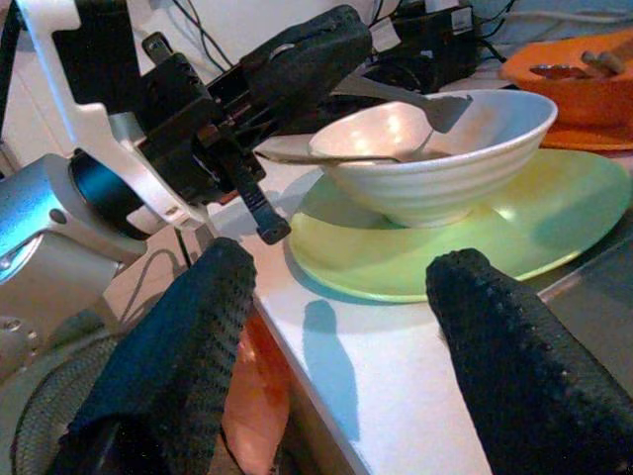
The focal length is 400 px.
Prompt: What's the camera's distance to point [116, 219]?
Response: 17.4 cm

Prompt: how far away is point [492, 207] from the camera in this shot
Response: 27.0 cm

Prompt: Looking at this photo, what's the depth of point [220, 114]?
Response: 16.8 cm

